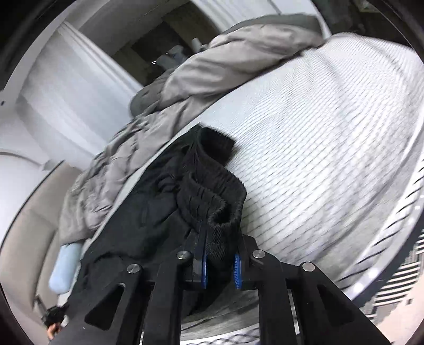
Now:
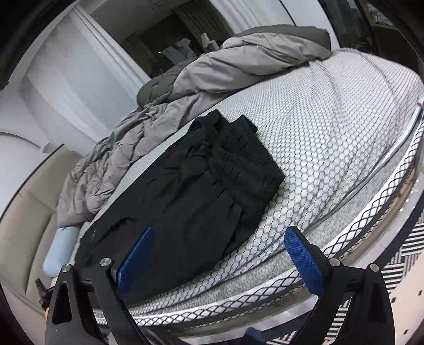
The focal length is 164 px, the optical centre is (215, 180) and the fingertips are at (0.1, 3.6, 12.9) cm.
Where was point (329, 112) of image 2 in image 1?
[330, 102]
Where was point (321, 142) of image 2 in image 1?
[325, 143]
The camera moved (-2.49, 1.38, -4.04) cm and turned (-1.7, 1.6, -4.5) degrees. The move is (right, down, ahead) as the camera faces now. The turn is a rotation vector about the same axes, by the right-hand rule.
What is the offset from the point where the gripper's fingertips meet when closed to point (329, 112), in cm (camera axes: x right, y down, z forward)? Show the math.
Same point in image 1: (330, 102)
Lens distortion: too large to triangulate
Estimated depth ≈ 19.5 cm
Right of the camera ≈ 18.0 cm
Down from the camera ≈ -10.8 cm
Offset = (right, down, depth) - fingertips = (18.0, -10.8, 19.5) - (0.1, 3.6, 12.9) = (17.9, -14.4, 6.6) cm
Would the fingertips close on that exact spot? no
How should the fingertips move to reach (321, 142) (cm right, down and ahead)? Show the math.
Same point in image 1: (325, 143)
Lens distortion: too large to triangulate
Estimated depth ≈ 17.9 cm
Right of the camera ≈ 14.0 cm
Down from the camera ≈ -5.0 cm
Offset = (right, down, depth) - fingertips = (14.0, -5.0, 17.9) - (0.1, 3.6, 12.9) = (13.9, -8.6, 5.0) cm
Would the fingertips close on that exact spot? no
